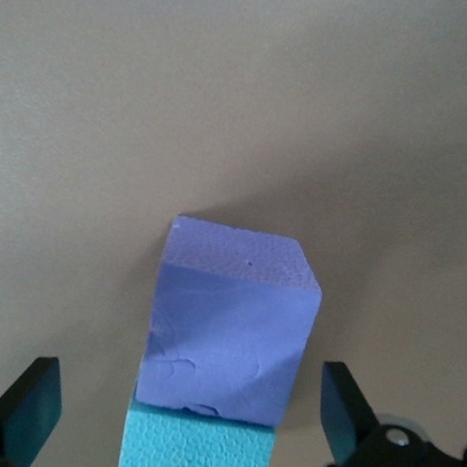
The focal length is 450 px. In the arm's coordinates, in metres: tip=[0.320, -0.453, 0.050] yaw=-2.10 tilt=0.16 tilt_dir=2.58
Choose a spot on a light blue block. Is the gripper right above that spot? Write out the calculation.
Light blue block: at (171, 446)
Going straight down, the gripper lands at: (191, 384)
Offset right in the picture ≈ -0.009 m
Offset up in the picture ≈ -0.027 m
Picture right, in the arm's axes = (cos(yaw), sin(yaw)) = (cos(-2.10), sin(-2.10)) = (-0.505, -0.863)
Picture up, in the arm's axes = (-sin(yaw), cos(yaw)) = (0.863, -0.505)
Move = offset right · picture right + offset up · picture up = -0.009 · (-0.505, -0.863) + (-0.027) · (0.863, -0.505) = (-0.019, 0.021) m
New position = tip + move = (0.320, -0.453) + (-0.019, 0.021) = (0.301, -0.432) m
Distance to move = √((-0.019)² + 0.021²) = 0.028 m
Lined up (within 0.02 m)? 0.028 ≥ 0.02, so no
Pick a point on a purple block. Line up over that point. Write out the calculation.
Purple block: at (236, 294)
Going straight down, the gripper lands at: (191, 384)
Offset right in the picture ≈ 0.017 m
Offset up in the picture ≈ 0.037 m
Picture right, in the arm's axes = (cos(yaw), sin(yaw)) = (cos(-2.10), sin(-2.10)) = (-0.505, -0.863)
Picture up, in the arm's axes = (-sin(yaw), cos(yaw)) = (0.863, -0.505)
Move = offset right · picture right + offset up · picture up = 0.017 · (-0.505, -0.863) + 0.037 · (0.863, -0.505) = (0.023, -0.033) m
New position = tip + move = (0.320, -0.453) + (0.023, -0.033) = (0.343, -0.486) m
Distance to move = √(0.023² + (-0.033)²) = 0.040 m
Lined up before moving (within 0.02 m)? 0.040 ≥ 0.02, so no
